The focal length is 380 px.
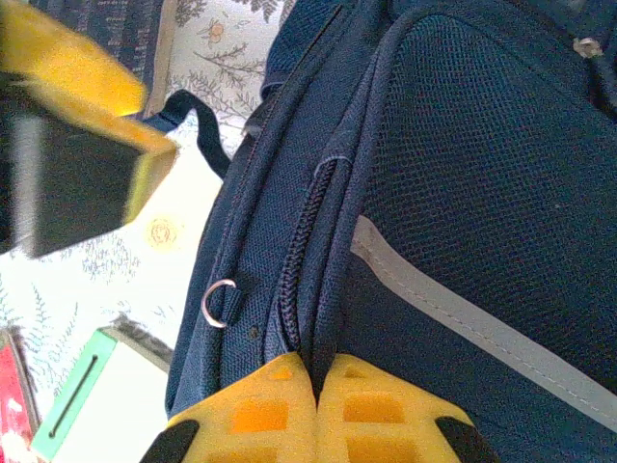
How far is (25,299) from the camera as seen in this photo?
0.29m

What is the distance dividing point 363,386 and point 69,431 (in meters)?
0.28

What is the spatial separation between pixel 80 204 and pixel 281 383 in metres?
0.10

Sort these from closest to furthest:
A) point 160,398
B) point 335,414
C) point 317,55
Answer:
point 335,414 < point 317,55 < point 160,398

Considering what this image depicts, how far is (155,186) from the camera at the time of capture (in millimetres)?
150

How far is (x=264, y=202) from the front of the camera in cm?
10.6

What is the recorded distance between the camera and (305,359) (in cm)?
8.5

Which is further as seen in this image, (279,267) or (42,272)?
(42,272)

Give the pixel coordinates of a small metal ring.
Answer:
[219, 302]

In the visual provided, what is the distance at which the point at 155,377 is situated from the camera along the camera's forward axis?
0.26m

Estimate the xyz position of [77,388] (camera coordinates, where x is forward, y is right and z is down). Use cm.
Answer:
(25.7, -16.1, 10.8)

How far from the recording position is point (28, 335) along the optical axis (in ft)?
0.93

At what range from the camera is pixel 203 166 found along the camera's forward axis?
0.919ft

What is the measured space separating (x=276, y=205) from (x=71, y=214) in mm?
77

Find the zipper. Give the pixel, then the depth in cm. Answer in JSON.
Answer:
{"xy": [294, 260], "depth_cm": 9.1}

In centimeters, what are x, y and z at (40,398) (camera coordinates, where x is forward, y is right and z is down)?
(27.4, -19.9, 12.3)

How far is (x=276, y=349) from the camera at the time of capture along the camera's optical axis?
0.09m

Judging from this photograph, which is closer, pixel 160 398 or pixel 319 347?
pixel 319 347

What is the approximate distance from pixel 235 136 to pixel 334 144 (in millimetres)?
197
